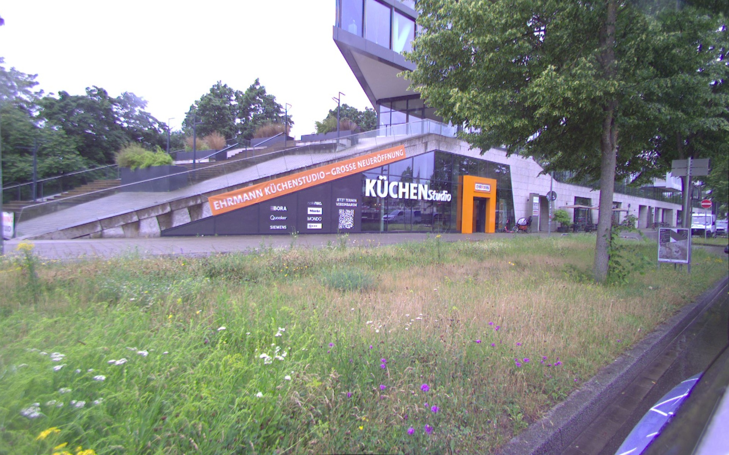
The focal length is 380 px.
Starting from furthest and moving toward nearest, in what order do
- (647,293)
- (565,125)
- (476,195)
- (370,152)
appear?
1. (476,195)
2. (370,152)
3. (565,125)
4. (647,293)

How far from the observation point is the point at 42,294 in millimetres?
4877

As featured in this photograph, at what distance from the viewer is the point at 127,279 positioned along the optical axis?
5152 millimetres

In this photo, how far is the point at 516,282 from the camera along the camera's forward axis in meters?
6.75

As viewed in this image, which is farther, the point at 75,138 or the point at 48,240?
the point at 75,138

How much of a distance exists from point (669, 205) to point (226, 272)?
90.5 meters

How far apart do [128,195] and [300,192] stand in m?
7.31

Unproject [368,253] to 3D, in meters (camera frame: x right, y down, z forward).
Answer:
(0.21, 0.73, 9.49)

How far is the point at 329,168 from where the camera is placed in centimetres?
1973

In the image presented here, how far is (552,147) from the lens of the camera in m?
8.17

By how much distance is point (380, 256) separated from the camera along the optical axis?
29.8 feet

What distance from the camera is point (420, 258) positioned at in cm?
971

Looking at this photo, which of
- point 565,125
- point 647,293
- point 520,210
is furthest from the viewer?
point 520,210

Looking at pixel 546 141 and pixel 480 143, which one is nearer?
pixel 546 141

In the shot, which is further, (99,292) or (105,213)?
(105,213)

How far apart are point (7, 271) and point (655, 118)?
12383mm

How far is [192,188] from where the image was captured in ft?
56.5

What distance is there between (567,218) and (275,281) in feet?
119

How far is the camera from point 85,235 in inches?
535

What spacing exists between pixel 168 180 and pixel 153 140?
29.8m

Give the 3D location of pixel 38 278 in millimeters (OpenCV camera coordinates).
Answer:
(-4607, 759, 5401)

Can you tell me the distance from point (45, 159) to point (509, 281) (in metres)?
39.9

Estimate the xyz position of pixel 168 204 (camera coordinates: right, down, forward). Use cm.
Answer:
(-769, -74, 1519)
